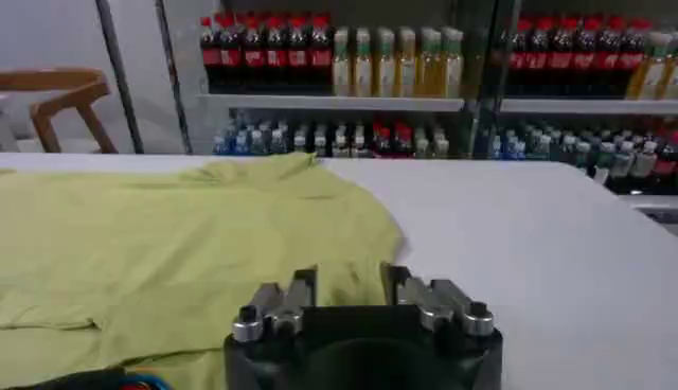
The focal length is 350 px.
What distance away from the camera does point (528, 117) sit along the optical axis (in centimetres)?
135.0

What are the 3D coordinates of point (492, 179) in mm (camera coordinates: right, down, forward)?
(186, -28, 438)

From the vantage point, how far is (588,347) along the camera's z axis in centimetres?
21.8

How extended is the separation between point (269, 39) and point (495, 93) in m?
0.72

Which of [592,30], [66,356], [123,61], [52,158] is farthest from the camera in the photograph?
[123,61]

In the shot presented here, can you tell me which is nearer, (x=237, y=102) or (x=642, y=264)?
(x=642, y=264)

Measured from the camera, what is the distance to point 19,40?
1.73 m

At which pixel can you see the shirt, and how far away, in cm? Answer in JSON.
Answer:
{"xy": [179, 244], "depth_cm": 31.2}

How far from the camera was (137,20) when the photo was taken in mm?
1633

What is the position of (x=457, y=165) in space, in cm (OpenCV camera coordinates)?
(15.6, -4.9, 47.9)

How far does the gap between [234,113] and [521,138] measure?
111.6 cm

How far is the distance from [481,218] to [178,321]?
286 mm

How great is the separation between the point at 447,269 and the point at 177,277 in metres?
0.21

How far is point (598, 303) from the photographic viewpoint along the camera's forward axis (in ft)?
0.82

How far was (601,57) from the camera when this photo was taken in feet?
3.54

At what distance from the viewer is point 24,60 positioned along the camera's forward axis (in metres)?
1.77

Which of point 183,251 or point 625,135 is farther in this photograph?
point 625,135

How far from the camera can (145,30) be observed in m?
1.65
